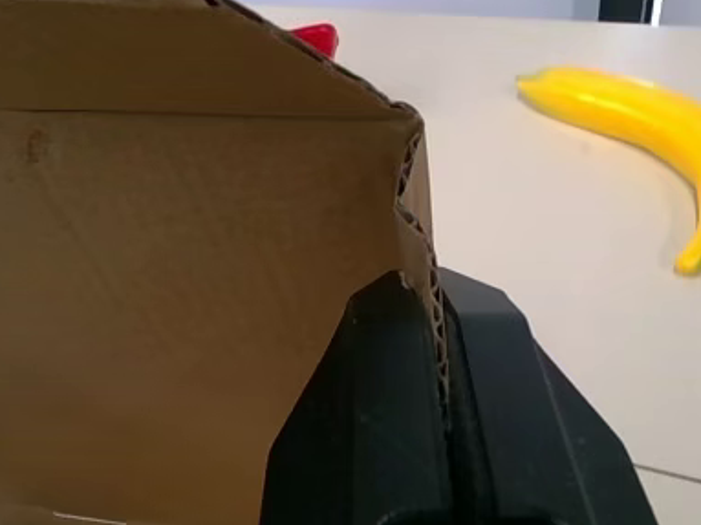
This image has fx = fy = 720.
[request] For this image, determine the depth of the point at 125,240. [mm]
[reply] 117 mm
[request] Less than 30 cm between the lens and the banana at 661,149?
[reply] nope
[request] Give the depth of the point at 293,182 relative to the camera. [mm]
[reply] 97 mm
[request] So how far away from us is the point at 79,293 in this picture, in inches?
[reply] 5.1 in
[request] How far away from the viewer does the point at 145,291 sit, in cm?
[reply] 12.4 cm
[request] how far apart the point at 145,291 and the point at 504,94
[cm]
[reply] 42.2 cm
